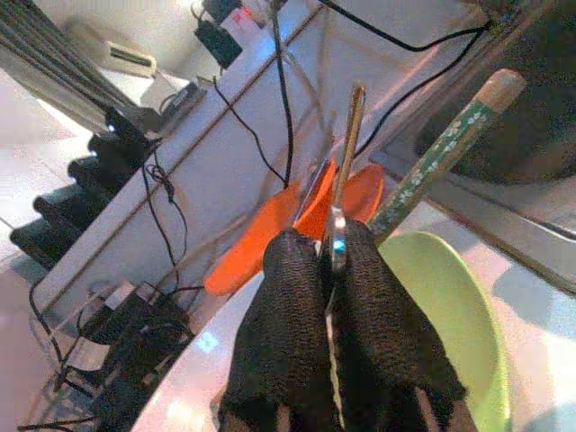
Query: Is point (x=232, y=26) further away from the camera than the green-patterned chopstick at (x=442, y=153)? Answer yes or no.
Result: Yes.
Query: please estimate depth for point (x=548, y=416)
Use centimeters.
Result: Maybe 12.8cm.
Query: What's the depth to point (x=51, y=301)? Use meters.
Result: Roughly 0.649m from the viewpoint.
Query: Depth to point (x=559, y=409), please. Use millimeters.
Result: 128mm from the camera.
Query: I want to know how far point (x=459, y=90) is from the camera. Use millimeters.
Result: It's 452mm away.
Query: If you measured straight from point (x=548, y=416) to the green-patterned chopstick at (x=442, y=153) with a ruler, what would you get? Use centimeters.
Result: I get 10.7cm.
